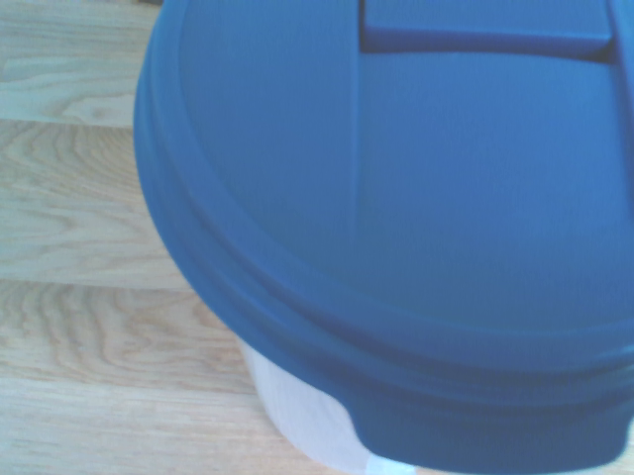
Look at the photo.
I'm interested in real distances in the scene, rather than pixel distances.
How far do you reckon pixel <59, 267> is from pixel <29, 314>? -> 3 cm
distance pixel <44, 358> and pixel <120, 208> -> 10 cm
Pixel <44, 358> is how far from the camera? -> 32 cm
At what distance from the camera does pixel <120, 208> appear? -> 37 cm
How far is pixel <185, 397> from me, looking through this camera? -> 32 cm
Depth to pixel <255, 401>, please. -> 32 cm
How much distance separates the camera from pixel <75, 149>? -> 38 cm
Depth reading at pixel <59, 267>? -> 35 cm
